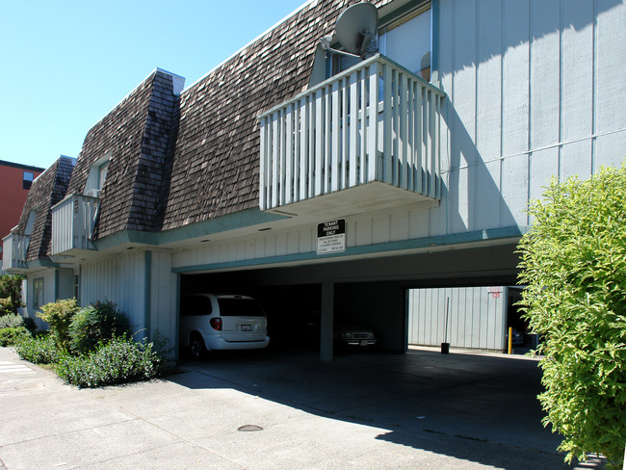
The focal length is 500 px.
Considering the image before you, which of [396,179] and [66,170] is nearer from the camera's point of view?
[396,179]

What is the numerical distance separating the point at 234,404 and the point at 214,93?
6396 millimetres

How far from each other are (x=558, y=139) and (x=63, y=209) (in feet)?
39.7

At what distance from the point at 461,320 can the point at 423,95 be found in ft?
49.2

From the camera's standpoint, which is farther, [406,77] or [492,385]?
[492,385]

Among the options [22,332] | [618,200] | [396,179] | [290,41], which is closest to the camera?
[618,200]

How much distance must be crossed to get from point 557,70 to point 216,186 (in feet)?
20.1

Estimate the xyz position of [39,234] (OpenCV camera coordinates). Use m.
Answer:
(-9.84, -0.02, 18.03)

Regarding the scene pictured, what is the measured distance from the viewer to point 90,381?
9.88m

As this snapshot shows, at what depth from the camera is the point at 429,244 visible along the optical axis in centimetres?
635

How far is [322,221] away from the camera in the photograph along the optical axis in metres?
7.96

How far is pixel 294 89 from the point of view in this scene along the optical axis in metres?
8.27

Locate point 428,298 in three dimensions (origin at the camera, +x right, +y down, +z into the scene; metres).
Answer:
(4.71, 2.58, 20.56)

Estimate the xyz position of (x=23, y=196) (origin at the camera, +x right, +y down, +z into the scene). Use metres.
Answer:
(-20.81, -2.73, 36.09)

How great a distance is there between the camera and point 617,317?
10.4 ft

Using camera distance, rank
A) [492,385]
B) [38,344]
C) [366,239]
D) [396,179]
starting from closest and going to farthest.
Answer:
1. [396,179]
2. [366,239]
3. [492,385]
4. [38,344]

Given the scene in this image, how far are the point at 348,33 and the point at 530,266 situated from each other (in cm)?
431

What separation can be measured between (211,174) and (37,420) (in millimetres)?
5020

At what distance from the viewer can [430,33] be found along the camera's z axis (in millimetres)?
6664

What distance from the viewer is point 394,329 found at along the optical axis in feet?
56.6

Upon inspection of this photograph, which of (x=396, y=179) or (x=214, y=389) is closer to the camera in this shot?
(x=396, y=179)

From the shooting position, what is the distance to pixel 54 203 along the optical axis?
17953mm

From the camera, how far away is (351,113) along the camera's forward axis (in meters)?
5.95
